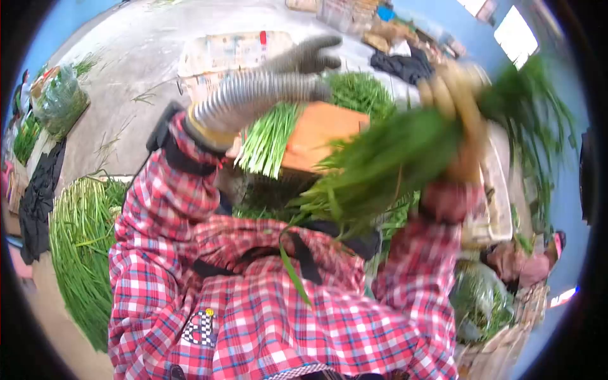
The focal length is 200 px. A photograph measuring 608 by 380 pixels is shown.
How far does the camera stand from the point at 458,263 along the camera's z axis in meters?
0.752

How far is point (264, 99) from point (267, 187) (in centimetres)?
74.3

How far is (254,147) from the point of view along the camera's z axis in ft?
2.078

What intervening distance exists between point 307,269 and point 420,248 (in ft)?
0.629

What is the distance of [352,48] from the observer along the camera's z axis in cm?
178.3

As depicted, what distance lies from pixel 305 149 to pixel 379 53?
203.2cm

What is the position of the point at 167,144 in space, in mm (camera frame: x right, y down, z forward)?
(-149, -39, 181)

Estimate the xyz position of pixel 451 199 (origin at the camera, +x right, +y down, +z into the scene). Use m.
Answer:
(0.174, 0.023, 0.171)

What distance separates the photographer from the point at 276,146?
2.200 feet

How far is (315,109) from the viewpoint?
0.771 m

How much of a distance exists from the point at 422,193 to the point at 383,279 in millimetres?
156

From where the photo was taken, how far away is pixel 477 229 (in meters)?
0.616

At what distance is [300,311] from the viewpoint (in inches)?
7.20

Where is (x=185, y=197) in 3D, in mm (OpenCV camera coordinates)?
(-129, 21, 194)

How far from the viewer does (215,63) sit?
102.3 cm

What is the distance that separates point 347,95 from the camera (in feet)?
3.747
